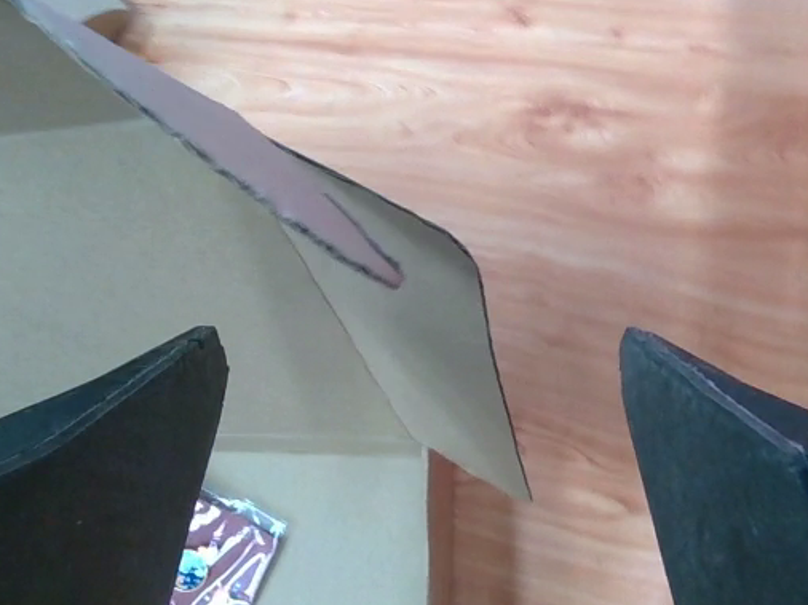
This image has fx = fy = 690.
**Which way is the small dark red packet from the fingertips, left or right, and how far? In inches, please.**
left: 3.5 inches

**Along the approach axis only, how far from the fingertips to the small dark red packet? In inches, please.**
1.4 inches

